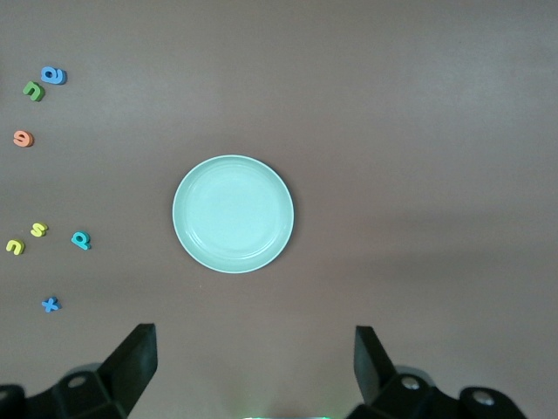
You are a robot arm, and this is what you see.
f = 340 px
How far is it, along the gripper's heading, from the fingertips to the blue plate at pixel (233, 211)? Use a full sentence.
Along the gripper's pointing direction, the blue plate at pixel (233, 211) lies ahead of the fingertips by 0.415 m.

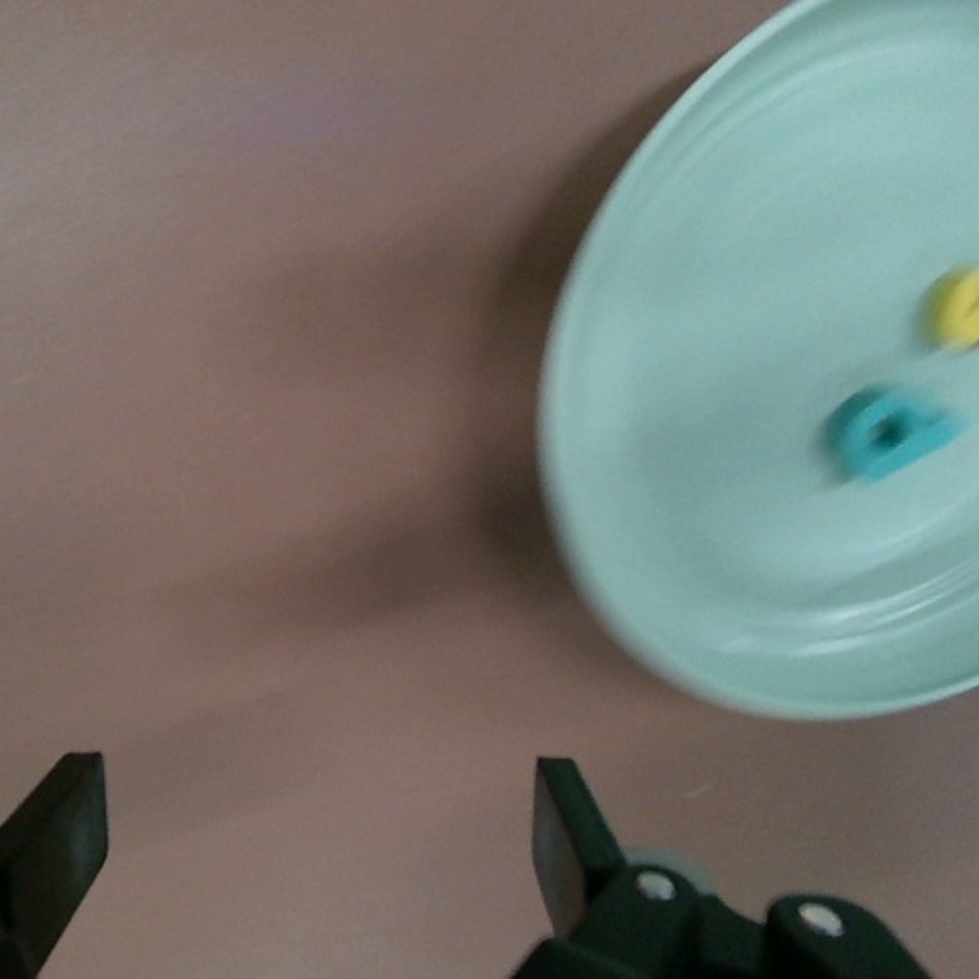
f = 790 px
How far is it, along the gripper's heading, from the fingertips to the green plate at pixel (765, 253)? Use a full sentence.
Along the gripper's pointing direction, the green plate at pixel (765, 253) lies ahead of the fingertips by 0.058 m.

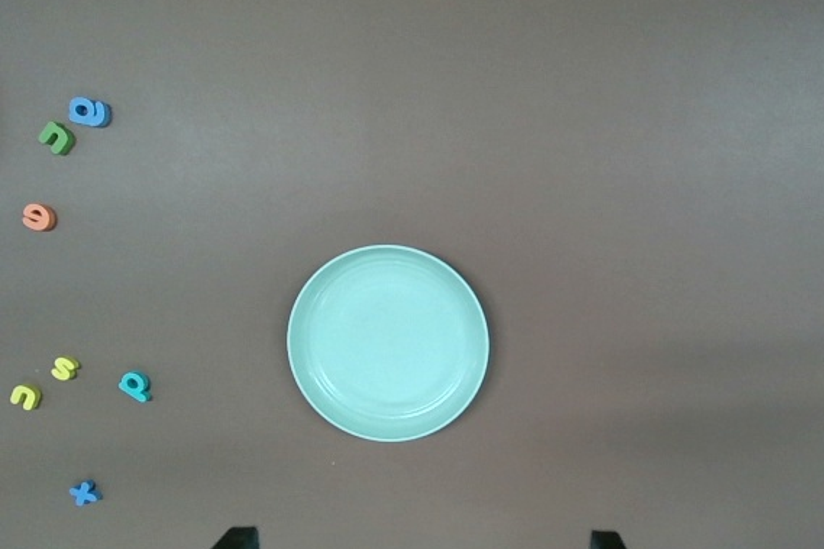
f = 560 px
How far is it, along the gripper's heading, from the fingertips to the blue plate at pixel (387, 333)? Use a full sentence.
Along the gripper's pointing direction, the blue plate at pixel (387, 333) lies ahead of the fingertips by 0.414 m.

